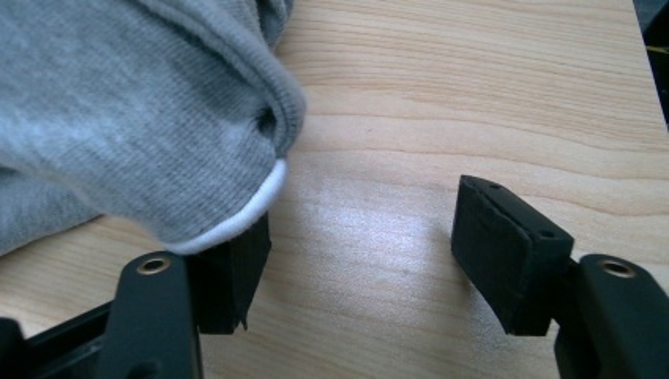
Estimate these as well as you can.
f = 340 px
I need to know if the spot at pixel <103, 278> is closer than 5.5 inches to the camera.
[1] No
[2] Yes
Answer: 2
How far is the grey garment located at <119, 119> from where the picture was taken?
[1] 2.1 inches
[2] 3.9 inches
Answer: 1
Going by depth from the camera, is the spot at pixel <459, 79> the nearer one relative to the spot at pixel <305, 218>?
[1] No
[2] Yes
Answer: 1
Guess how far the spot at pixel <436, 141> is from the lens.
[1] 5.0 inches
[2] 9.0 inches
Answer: 1
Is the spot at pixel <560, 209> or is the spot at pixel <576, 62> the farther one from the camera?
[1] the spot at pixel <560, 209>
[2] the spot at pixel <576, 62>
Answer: 2
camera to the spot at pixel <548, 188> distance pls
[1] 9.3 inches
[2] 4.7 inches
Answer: 2
